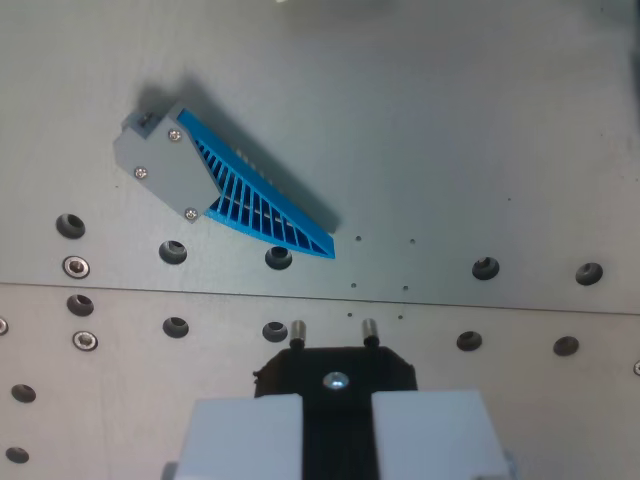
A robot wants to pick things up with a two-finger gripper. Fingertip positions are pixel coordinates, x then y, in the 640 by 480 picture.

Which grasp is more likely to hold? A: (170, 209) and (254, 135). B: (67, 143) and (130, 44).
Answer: A

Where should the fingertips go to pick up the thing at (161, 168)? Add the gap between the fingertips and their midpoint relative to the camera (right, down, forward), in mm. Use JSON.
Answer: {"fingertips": [[198, 222], [265, 155]], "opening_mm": 63, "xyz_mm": [-57, -34, 373]}

